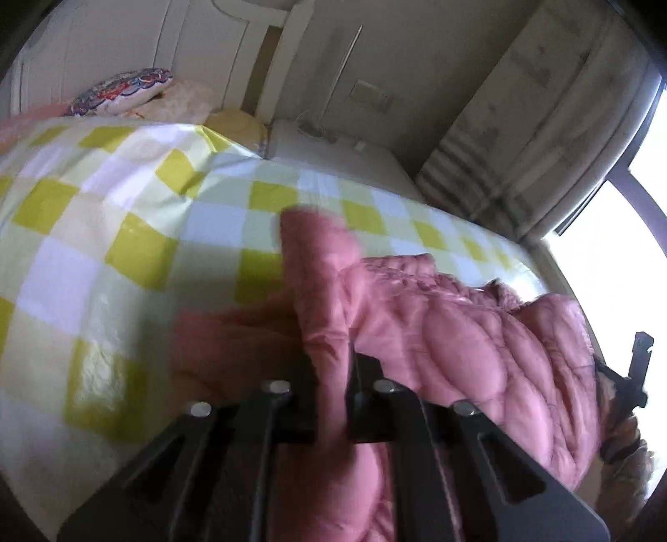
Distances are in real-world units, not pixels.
Now find how far the point at column 374, row 397 is from the point at column 194, row 119.

approx. 89.8 cm

In this picture, how far from the camera is the point at column 541, row 191?

approx. 57.4 cm

Is the point at column 194, row 119 further away from the camera than the point at column 398, row 130? (yes/no)

no

Tell me how far it is between the point at column 124, row 207 and the point at column 398, row 130.

approx. 119.0 cm

The point at column 367, row 59 vs the point at column 374, row 397: is the first one nearer the camera? (yes/no)

no

the point at column 124, row 207 vs the point at column 452, row 450, which is further away

the point at column 124, row 207

